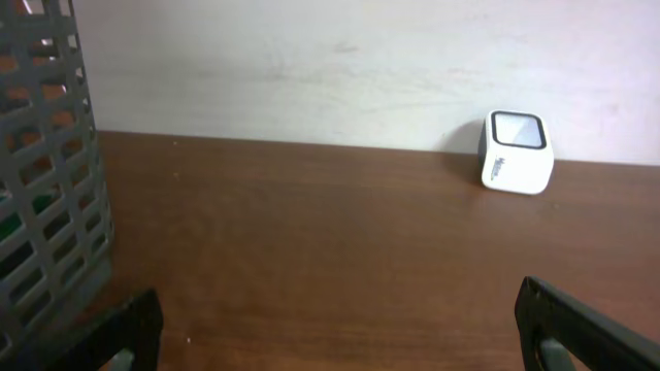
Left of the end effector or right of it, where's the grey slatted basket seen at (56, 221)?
left
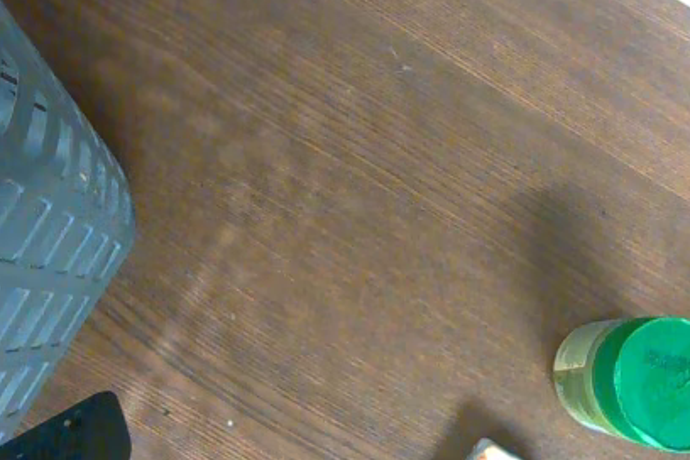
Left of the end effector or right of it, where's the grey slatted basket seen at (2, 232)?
left
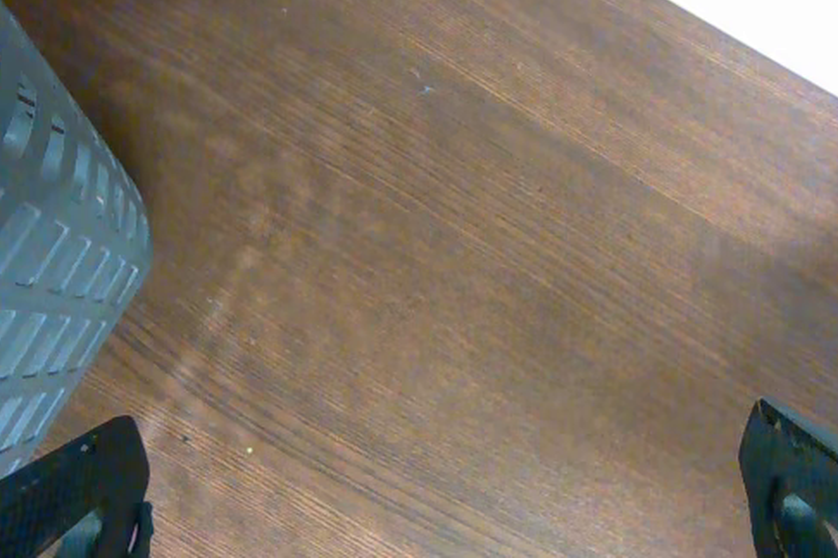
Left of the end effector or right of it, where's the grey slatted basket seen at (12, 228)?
left
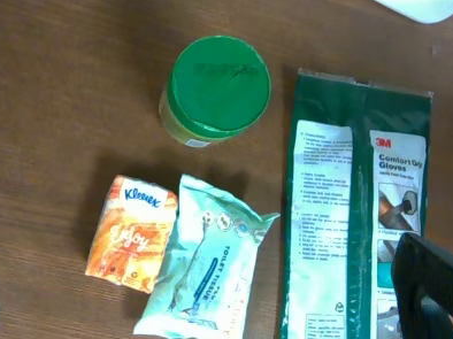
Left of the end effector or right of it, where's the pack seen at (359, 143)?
right
